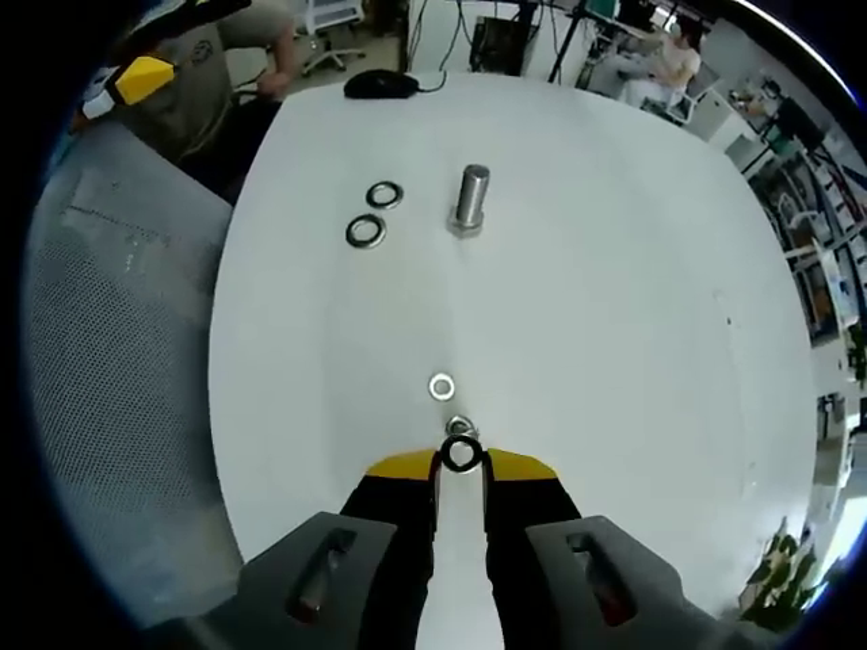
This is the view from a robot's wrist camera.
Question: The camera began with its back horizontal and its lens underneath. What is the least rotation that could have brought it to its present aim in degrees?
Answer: 17

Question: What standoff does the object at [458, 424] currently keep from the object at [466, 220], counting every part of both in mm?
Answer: 142

